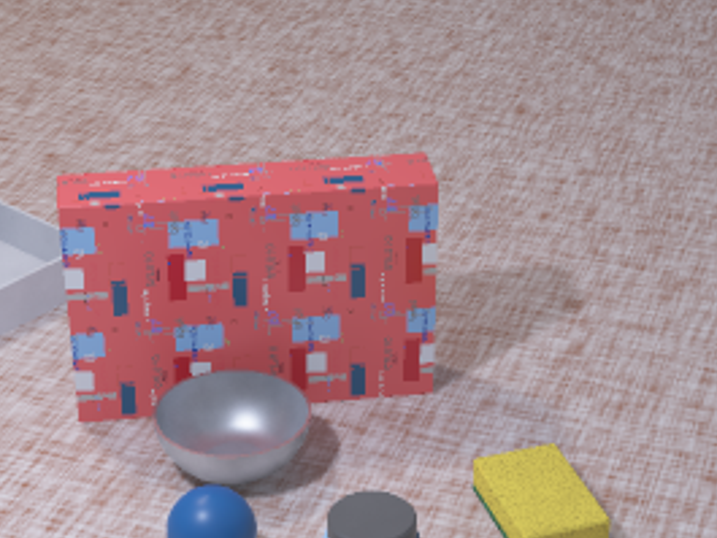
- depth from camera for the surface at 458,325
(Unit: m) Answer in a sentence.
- In camera coordinates, the surface at 458,325 has a depth of 1.63 m.
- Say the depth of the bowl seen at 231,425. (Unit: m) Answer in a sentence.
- The photo places the bowl seen at 231,425 at a depth of 1.47 m.
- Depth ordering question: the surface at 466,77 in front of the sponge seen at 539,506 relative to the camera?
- no
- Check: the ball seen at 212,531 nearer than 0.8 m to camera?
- no
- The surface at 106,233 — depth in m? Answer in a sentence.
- Measured from the camera, the surface at 106,233 is 1.41 m away.
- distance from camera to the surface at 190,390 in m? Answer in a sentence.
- The z-distance from the camera to the surface at 190,390 is 1.46 m.
